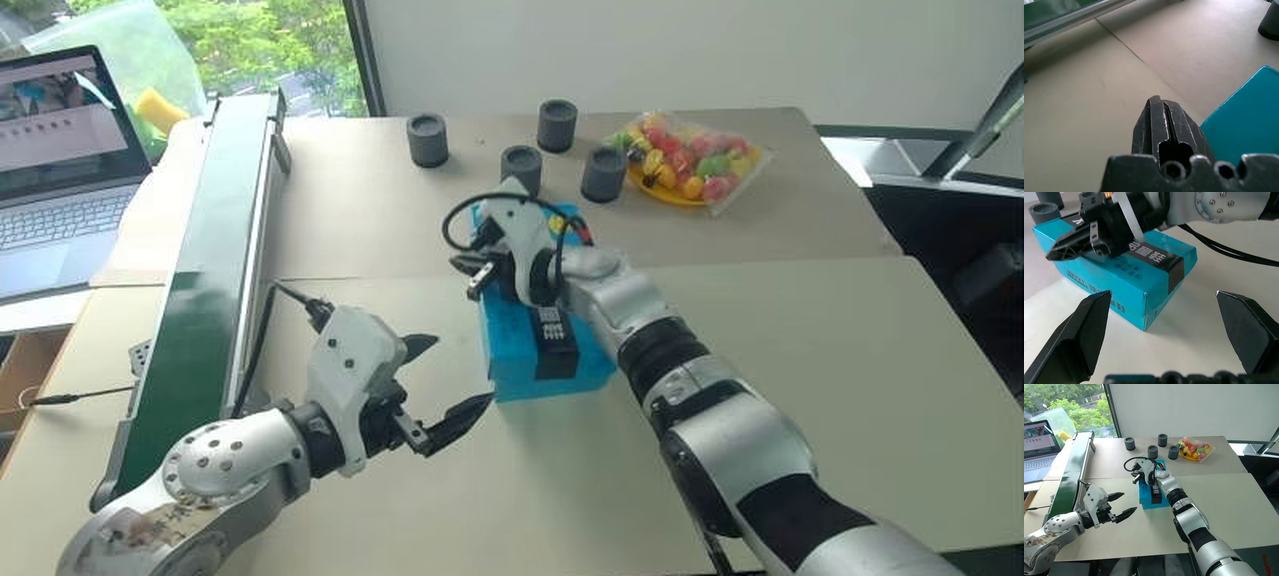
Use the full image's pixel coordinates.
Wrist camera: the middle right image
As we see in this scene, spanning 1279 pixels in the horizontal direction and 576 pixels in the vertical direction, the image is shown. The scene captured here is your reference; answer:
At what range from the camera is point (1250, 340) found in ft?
0.228

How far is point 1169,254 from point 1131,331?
0.387 ft

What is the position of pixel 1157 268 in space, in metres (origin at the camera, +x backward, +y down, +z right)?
(-0.187, -0.024, 0.006)

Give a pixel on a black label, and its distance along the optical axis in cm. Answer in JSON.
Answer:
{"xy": [1155, 257], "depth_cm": 20.2}

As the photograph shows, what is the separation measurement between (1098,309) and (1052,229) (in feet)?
0.722

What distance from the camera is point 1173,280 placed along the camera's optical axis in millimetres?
200

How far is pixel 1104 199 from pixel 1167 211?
0.064m

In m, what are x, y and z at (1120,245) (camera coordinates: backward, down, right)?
(-0.173, -0.047, -0.034)

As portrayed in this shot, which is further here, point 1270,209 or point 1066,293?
point 1066,293

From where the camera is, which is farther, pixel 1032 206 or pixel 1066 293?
pixel 1032 206

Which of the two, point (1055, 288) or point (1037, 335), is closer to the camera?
point (1037, 335)

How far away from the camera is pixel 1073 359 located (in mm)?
62

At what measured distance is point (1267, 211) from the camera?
0.143 metres

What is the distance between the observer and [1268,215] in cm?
14.6

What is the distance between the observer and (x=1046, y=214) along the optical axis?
14.03 inches

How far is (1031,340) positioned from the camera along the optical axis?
20.7 centimetres

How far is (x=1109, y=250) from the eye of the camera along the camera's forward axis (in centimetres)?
16.1

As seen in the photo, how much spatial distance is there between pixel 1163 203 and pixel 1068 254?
118 millimetres
